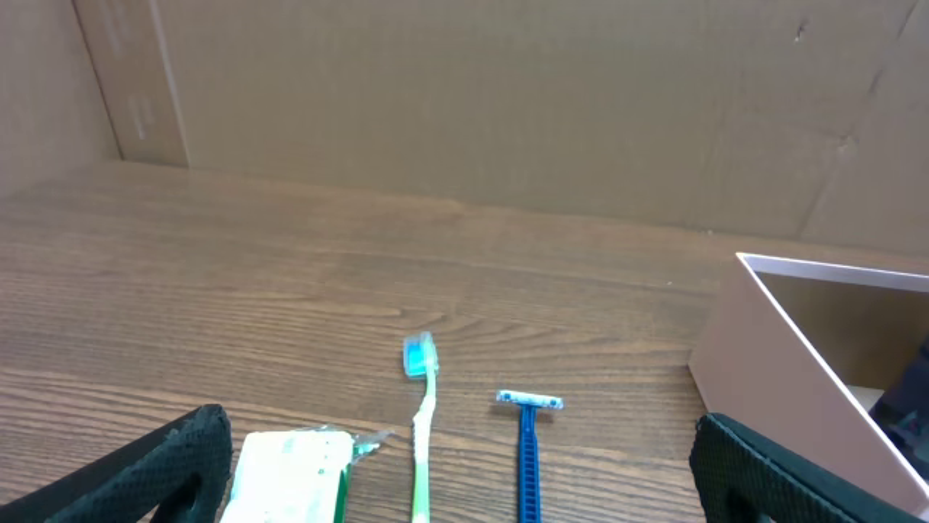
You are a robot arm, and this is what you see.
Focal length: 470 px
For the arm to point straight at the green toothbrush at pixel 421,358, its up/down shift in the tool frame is 5.5in down.
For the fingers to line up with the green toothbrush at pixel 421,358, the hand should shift 1.2in left.
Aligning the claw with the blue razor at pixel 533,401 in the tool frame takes 1.8in right and 5.7in down.
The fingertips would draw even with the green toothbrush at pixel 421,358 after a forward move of 8.1in.
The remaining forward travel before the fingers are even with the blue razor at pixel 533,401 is 6.6in.
